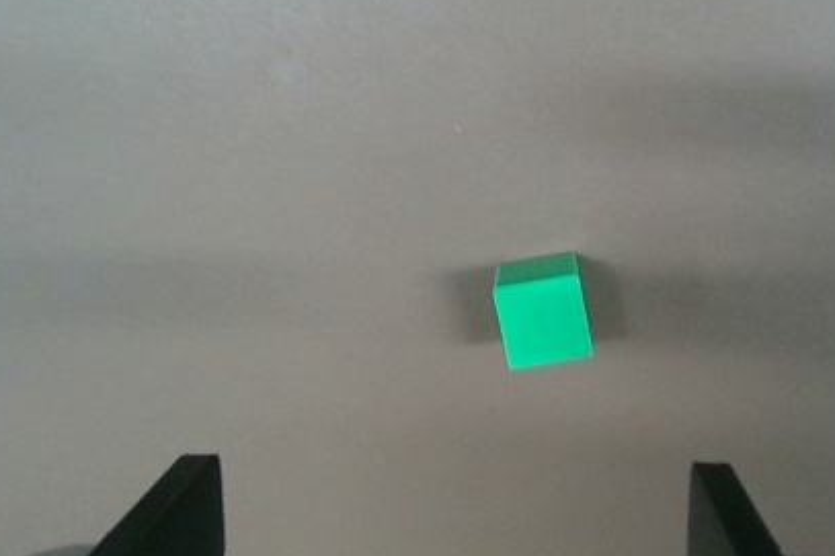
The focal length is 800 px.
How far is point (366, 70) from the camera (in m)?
0.325
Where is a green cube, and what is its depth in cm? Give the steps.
Pixel: (538, 292)
Endpoints: (532, 258), (551, 363)
Size in the image = √((551 - 532)² + (363 - 258)²) = 107 px
True size ≈ 4.4 cm
Depth = focal length × true size / size in the image = 800 × 4.4 / 107 = 32.9 cm
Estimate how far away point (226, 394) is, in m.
0.359
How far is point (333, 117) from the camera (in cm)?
33.0
